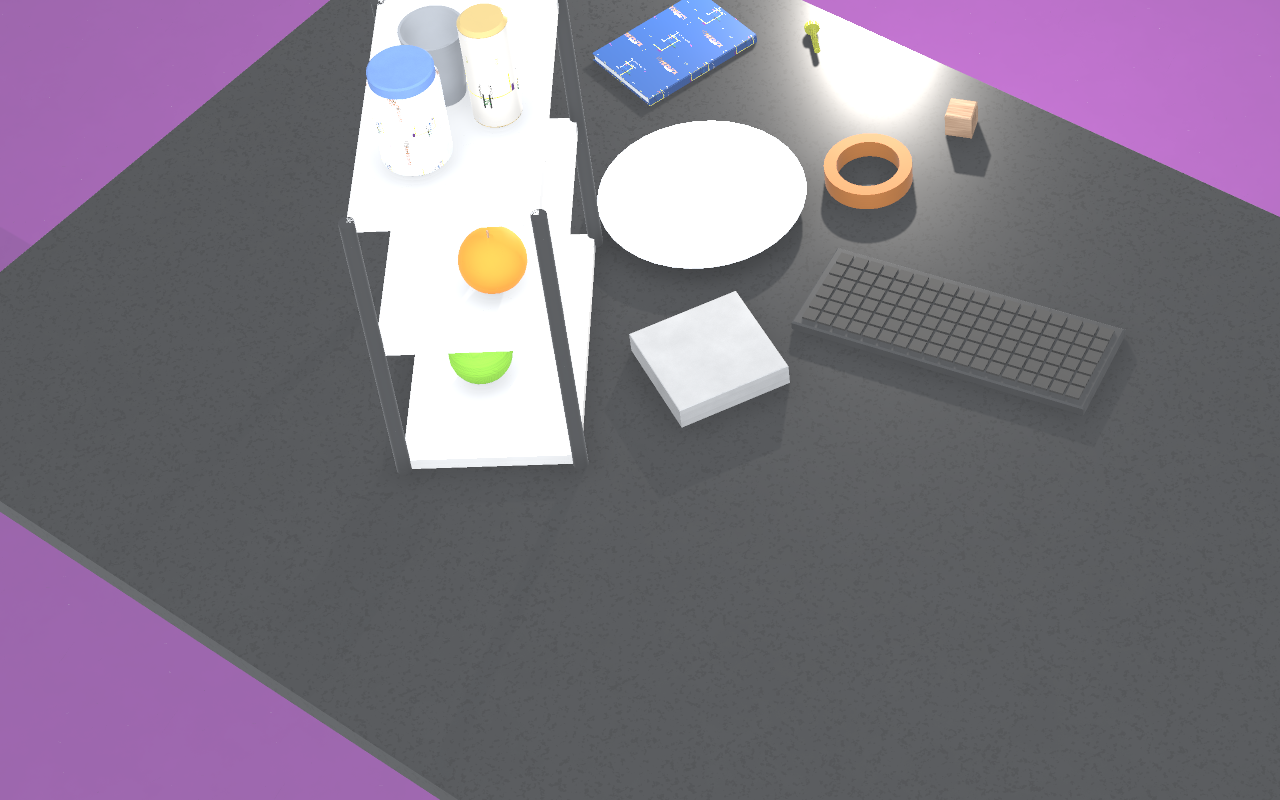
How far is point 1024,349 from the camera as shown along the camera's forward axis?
3485 millimetres

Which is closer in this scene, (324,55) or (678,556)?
(678,556)

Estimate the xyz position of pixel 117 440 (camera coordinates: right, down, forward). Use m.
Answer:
(-0.602, 0.047, 3.549)

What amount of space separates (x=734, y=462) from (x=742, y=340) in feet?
0.527

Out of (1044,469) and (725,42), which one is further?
(725,42)

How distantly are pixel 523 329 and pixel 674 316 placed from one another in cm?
28.6

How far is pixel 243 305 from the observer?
12.057 ft

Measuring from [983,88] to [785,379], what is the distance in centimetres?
53.6

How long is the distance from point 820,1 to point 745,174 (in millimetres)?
1212

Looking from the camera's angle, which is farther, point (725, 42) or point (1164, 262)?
point (725, 42)

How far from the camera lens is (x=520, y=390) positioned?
3.520 metres

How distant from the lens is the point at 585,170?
3.587m

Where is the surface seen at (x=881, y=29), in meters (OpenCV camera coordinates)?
(0.378, -0.580, 4.824)

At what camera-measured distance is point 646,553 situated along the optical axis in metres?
3.363

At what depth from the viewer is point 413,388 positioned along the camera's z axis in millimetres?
3539

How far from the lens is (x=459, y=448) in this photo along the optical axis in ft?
11.387

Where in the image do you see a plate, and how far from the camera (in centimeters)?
(701, 194), 371.9 centimeters

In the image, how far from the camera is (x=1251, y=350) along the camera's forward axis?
11.398 ft
